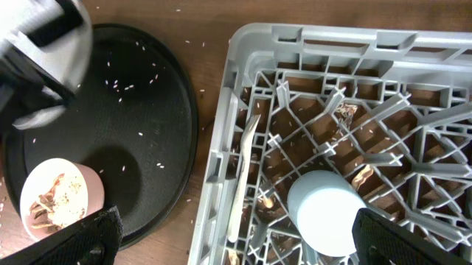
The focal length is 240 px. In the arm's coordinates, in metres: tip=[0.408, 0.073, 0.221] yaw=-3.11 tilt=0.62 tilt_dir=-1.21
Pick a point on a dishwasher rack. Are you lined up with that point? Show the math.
Dishwasher rack: at (332, 33)
Where the gripper would land if lowered straight down: (272, 185)
Offset right in the picture ≈ 0.065 m
Offset up in the picture ≈ 0.146 m
Picture right, in the arm's axes = (cos(yaw), sin(yaw)) = (cos(-3.11), sin(-3.11)) = (-1.000, -0.032)
Picture up, in the arm's axes = (-sin(yaw), cos(yaw)) = (0.032, -1.000)
Move = offset right × picture right + offset up × picture up = 0.065 × (-1.000, -0.032) + 0.146 × (0.032, -1.000) = (-0.060, -0.148) m
New position = tip + move = (0.408, 0.073) + (-0.060, -0.148) = (0.348, -0.075) m
Length of the move = √((-0.060)² + (-0.148)²) = 0.160 m
Lined up (within 0.02 m)? 0.160 ≥ 0.02, so no
